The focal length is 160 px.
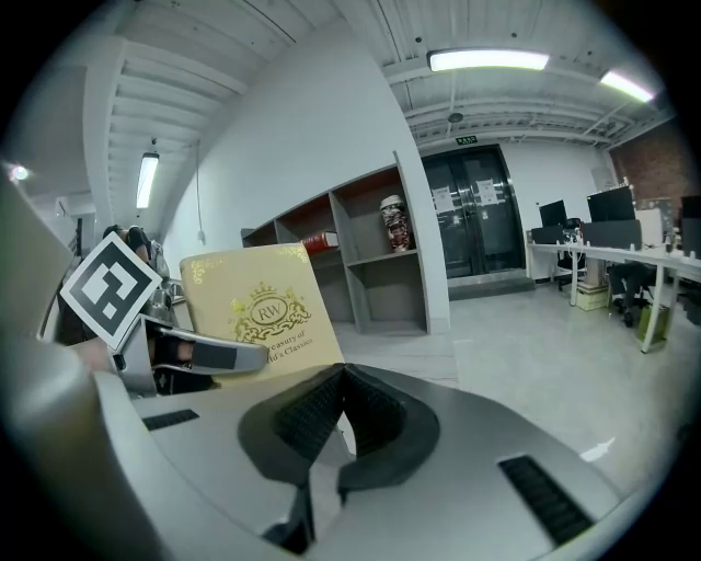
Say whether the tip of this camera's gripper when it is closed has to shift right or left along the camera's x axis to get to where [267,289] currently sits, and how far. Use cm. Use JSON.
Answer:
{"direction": "left", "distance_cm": 8.7}

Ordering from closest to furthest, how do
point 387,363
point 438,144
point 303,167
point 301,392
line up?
point 301,392
point 387,363
point 303,167
point 438,144

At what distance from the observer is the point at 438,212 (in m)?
2.832

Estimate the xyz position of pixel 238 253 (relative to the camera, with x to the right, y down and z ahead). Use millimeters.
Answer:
(-126, -32, 166)

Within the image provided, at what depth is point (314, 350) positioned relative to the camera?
0.201m

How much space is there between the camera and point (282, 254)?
200mm

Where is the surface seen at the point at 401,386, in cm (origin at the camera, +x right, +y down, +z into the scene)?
(2.7, 5.4, 7.5)

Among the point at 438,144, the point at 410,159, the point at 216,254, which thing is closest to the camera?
the point at 216,254

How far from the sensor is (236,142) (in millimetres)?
905

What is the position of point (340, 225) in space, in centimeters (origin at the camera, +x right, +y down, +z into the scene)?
(-3.4, -20.4, 58.0)

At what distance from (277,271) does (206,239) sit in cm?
175.3

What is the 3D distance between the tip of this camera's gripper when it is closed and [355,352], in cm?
42.6

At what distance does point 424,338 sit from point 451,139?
3.348 m

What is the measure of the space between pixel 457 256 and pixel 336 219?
3.145 metres

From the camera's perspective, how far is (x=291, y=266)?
206 mm

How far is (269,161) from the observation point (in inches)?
31.56

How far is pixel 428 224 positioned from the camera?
1.858 feet

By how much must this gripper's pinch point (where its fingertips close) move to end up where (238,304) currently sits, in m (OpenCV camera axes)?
(-0.110, -0.029, 0.048)

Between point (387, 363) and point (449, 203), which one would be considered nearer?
point (387, 363)

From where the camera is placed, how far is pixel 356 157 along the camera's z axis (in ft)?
2.022

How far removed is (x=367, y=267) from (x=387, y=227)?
203 mm

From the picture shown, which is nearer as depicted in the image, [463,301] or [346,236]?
[346,236]

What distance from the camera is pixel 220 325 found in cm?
13.7

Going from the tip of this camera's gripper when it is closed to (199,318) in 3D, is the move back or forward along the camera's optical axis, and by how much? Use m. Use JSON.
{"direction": "forward", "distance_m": 0.021}

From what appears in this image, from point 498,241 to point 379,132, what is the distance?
321.6cm

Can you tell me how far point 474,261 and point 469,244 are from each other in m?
0.332

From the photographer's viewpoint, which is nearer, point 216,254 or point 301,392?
point 301,392
